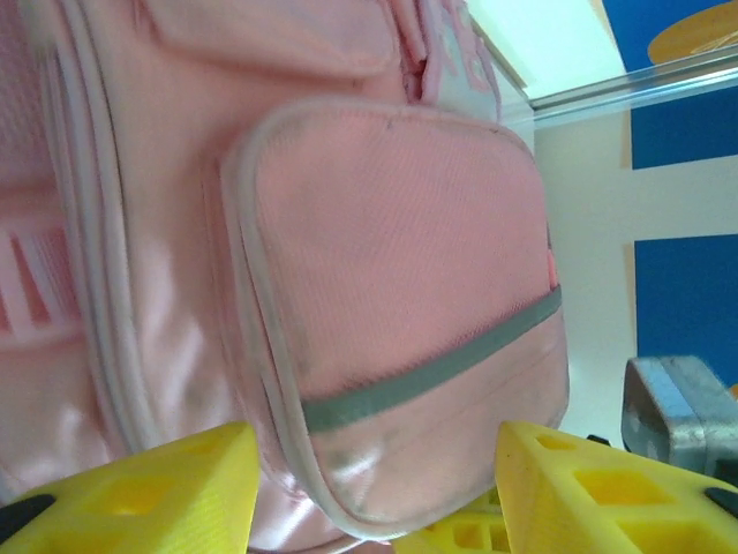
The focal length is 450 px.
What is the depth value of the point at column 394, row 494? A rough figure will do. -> ~15 cm.
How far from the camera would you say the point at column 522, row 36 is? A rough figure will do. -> ~59 cm.
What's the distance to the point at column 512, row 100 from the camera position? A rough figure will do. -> ~66 cm.
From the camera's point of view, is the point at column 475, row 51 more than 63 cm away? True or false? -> False.
